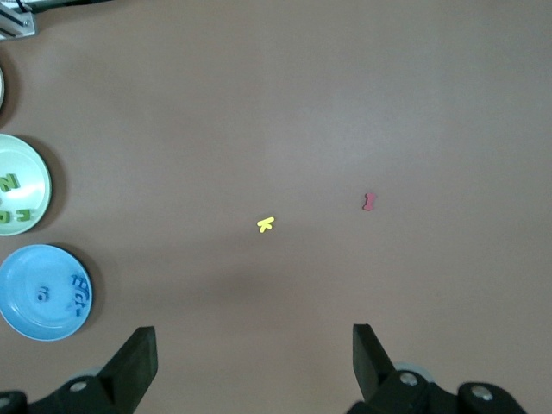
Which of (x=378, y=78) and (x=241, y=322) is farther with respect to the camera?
(x=241, y=322)

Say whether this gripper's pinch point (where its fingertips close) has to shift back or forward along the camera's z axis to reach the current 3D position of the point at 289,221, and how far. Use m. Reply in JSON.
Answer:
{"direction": "forward", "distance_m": 0.481}

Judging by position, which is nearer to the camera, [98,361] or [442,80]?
[442,80]

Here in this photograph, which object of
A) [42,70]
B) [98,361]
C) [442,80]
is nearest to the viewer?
[442,80]

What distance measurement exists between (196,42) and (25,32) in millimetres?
333

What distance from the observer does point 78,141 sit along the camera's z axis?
0.655 meters

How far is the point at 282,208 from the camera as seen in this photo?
2.111 feet

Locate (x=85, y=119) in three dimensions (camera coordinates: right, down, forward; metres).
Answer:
(-0.377, -0.175, 0.650)

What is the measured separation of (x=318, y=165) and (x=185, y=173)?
0.257 metres

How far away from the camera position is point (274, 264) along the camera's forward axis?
654 millimetres

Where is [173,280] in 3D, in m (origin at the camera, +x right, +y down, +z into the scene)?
(-0.209, 0.145, 0.669)

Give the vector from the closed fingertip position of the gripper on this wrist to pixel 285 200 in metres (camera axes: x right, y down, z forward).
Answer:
(0.025, -0.075, 0.478)

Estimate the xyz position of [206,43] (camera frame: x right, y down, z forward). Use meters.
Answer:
(-0.134, -0.310, 0.624)

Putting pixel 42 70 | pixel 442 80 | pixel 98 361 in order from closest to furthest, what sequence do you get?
pixel 442 80 → pixel 42 70 → pixel 98 361

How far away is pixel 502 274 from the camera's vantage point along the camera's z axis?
2.067 feet

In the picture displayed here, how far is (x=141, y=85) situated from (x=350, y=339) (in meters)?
0.642

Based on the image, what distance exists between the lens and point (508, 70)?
59.7 centimetres

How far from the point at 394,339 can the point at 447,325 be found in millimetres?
105

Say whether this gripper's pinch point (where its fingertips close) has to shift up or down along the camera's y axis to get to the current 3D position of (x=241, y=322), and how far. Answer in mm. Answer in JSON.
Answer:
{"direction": "down", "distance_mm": 169}

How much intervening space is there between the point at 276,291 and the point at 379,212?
0.825 feet

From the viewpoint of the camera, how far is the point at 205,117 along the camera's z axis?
637 millimetres

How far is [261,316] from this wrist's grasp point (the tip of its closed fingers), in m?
0.526

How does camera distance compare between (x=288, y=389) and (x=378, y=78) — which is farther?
(x=288, y=389)

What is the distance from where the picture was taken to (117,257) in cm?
67.1

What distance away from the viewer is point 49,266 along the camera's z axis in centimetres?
67.6

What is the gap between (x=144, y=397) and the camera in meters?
0.694

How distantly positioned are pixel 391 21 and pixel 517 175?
368mm
